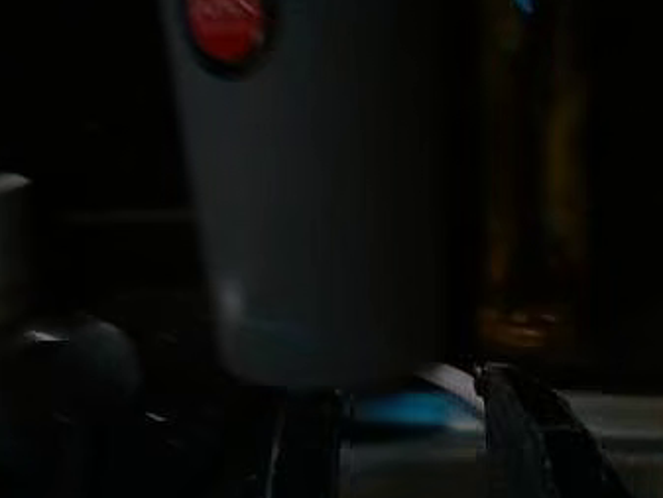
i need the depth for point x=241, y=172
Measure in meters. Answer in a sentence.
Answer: Point x=241, y=172 sits 0.32 meters from the camera.
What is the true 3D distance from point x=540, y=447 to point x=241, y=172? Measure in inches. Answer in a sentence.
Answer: Point x=241, y=172 lies at a distance from point x=540, y=447 of about 10 inches.
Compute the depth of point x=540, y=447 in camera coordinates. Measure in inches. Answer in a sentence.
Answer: From the viewpoint of this photo, point x=540, y=447 is 3 inches away.
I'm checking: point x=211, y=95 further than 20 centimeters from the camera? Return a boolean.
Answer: True
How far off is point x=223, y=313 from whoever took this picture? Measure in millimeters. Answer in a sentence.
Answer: The estimated depth of point x=223, y=313 from the camera is 348 millimeters.
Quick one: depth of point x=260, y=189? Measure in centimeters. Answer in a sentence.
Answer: The distance between the lens and point x=260, y=189 is 32 centimeters.
